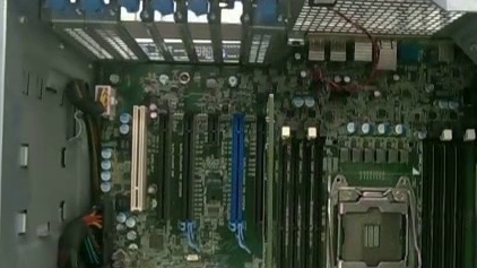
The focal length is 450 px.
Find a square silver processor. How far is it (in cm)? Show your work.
Location: (373, 251)
Endpoints: (328, 235), (416, 235)
Size in the image = 416 - 328 = 88 px
True size ≈ 7.7 cm
Distance from the camera = focal length * true size / size in the image = 450 * 7.7 / 88 = 39.4 cm
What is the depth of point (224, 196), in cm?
37.7
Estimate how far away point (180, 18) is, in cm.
27.0
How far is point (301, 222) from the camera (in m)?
0.38
